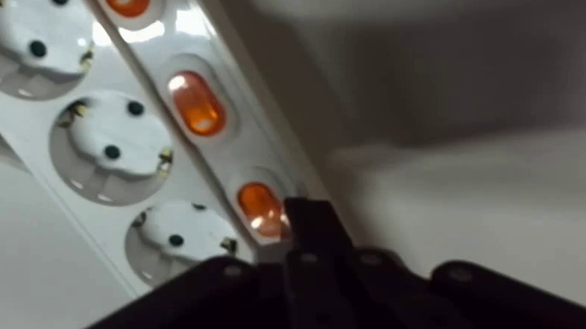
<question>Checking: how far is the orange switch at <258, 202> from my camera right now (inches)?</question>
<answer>Approx. 7 in.</answer>
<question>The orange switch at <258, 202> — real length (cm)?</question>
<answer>Approx. 2 cm.</answer>
